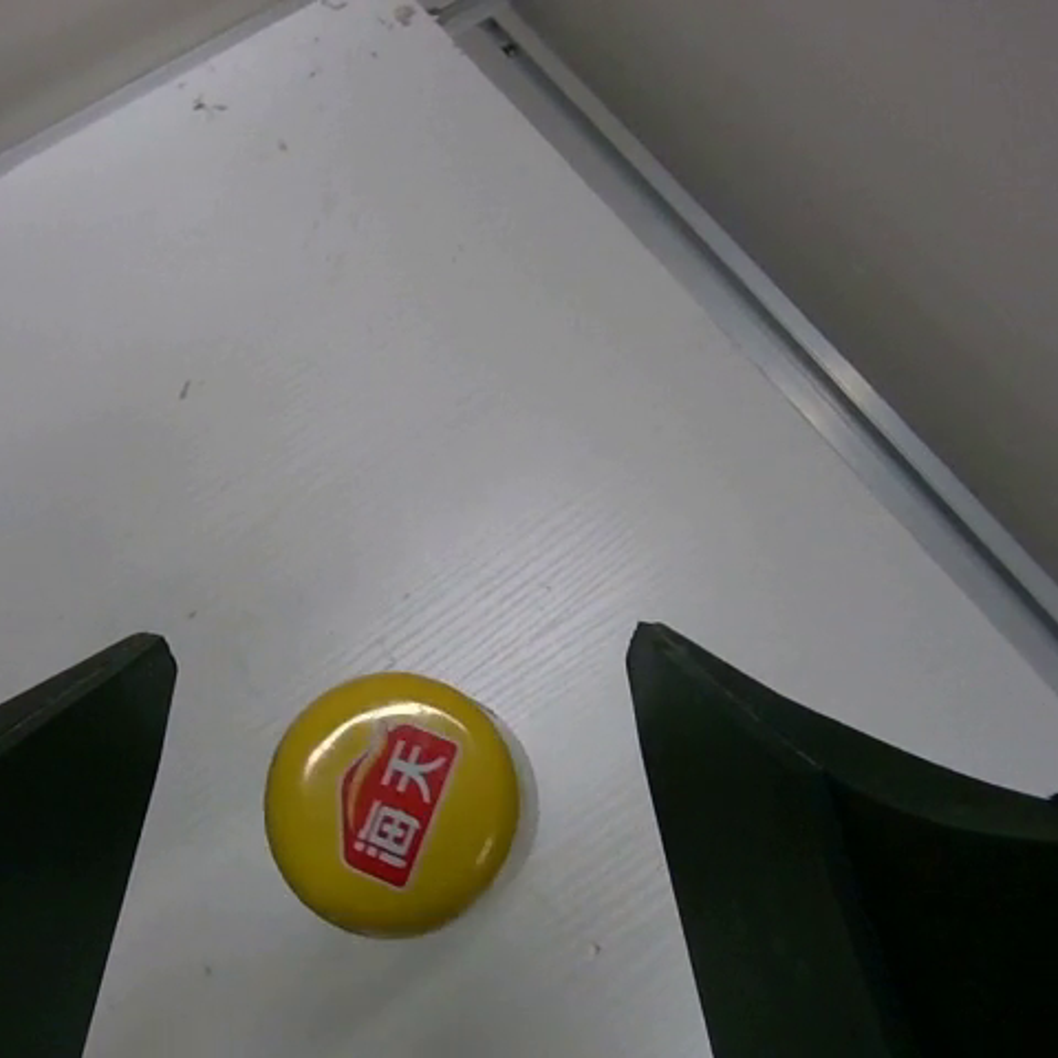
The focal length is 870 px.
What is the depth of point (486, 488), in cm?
32.8
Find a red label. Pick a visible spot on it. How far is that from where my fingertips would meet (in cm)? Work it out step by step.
Where the fingertips would meet: at (398, 649), depth: about 14.9 cm
Red label: at (391, 787), depth: about 10.9 cm
Ahead = object depth - fingertip depth = 10.9 - 14.9 = -4.0 cm
Right of the fingertips: about 0.0 cm
Down from the fingertips: about 1.2 cm
Total distance = sqrt(ahead^2 + right^2 + down^2) = sqrt((-4.0)^2 + 0.0^2 + 1.2^2) = 4.2 cm
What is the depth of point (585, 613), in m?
0.312
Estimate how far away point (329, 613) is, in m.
0.314
